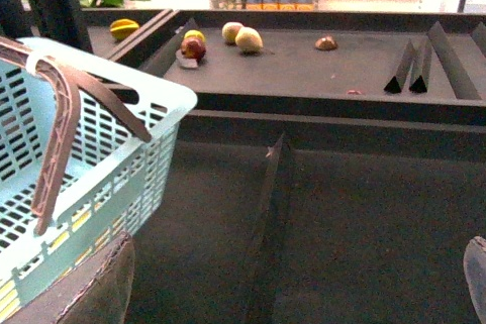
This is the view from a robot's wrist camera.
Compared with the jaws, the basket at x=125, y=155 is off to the left.
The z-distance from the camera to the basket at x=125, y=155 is 377 mm.
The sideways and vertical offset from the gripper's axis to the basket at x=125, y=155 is 140 mm left and 116 mm down.
